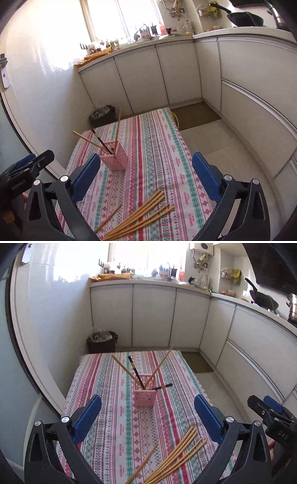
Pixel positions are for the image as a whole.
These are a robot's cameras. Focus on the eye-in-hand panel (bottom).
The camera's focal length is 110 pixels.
- What is the depth value of the holder near 144,398?
- about 35.8 cm
- I want the one farther from the camera, the point at 190,341 or the point at 81,449.
- the point at 190,341
- Hey, which is nearer the camera, the point at 232,318 or the point at 96,438?
- the point at 96,438
- From this vantage point, how far off is the point at 164,311?
- about 100.9 cm
- Less than 59 cm from the camera: is that where the point at 138,276 is?
- no
- Please report the distance between the lens and the point at 144,384.
- about 39.4 cm
